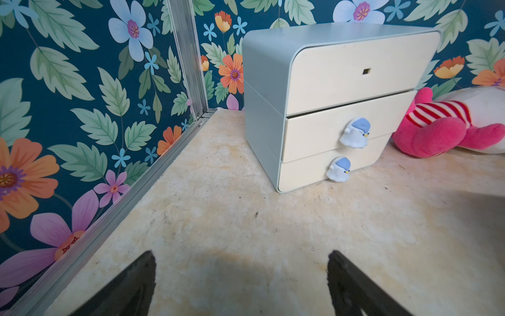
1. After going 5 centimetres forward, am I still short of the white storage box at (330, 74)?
yes
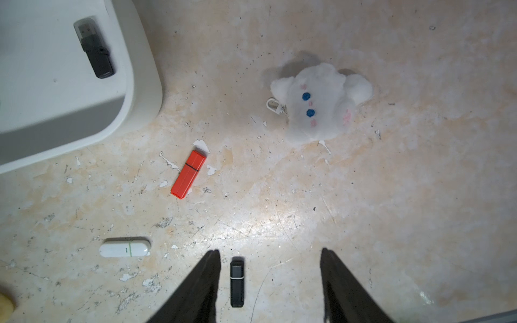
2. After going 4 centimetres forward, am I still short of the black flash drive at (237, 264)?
yes
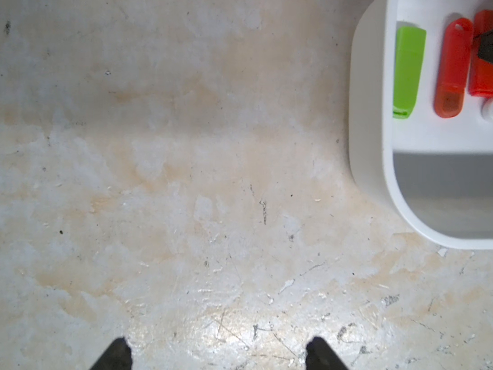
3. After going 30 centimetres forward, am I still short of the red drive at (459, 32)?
no
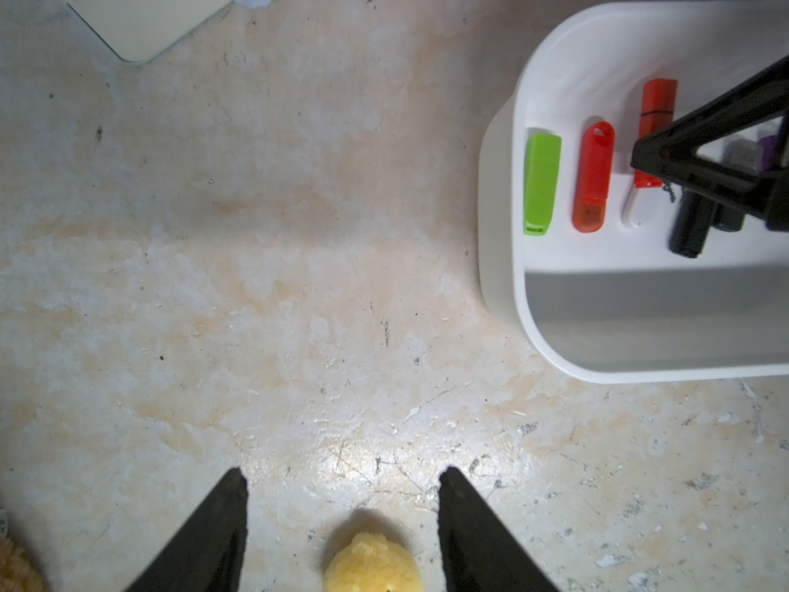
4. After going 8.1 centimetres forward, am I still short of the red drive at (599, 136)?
yes
